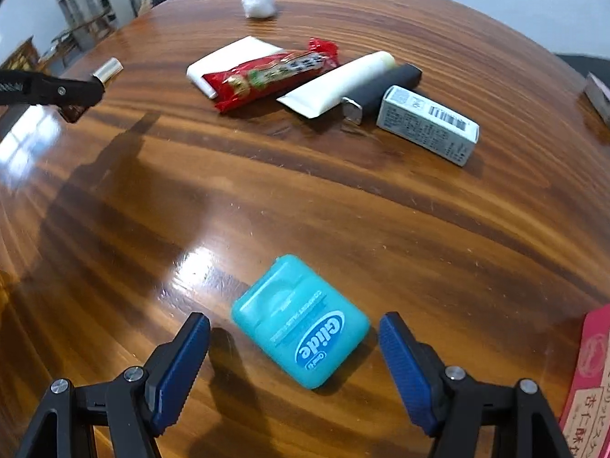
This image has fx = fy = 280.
Input: Seen from behind a backlit sign showing this photo, does the red snack wrapper appear to the right or left of the black tube at (384,89)?
Output: right
Input: Want the small white carton at (429,125) closer to the image centre? Push it from which side, right or left?
Output: right
Input: A list of the two items meant to run from right to left was accidentally written left to right. Which item heads that mistaken list, the white packet at (231,57) or the black tube at (384,89)?
Output: the white packet
